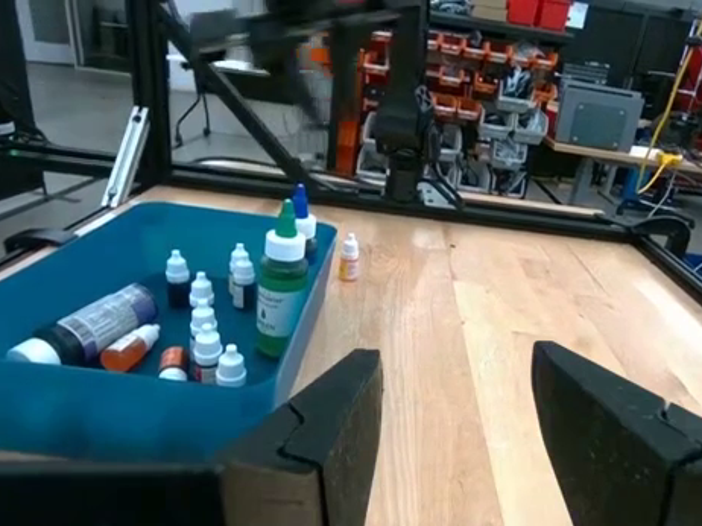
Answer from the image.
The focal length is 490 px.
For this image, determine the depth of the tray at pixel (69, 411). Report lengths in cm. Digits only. 23.3
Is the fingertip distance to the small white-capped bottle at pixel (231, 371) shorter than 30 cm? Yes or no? Yes.
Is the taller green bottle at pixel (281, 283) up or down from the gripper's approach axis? down
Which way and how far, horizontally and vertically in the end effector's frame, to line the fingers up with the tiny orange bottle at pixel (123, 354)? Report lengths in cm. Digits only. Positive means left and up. (+19.9, -10.4)
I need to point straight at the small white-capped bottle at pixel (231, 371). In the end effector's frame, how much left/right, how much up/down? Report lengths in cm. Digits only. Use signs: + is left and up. (+11.6, -9.7)
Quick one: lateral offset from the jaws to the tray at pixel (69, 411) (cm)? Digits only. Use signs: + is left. +17.5
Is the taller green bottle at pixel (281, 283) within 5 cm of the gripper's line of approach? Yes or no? No.
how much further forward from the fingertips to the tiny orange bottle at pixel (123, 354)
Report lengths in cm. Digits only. 18.5
